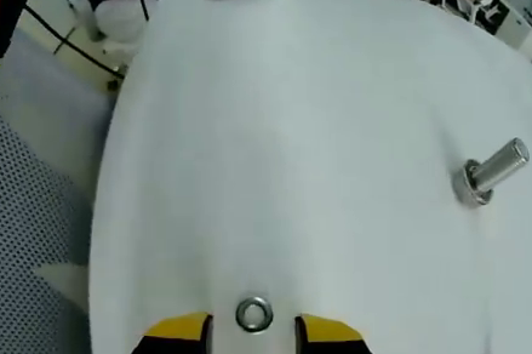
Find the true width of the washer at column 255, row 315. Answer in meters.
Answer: 0.019 m
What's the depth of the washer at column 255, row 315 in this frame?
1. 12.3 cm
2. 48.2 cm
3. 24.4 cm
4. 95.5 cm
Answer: 1.
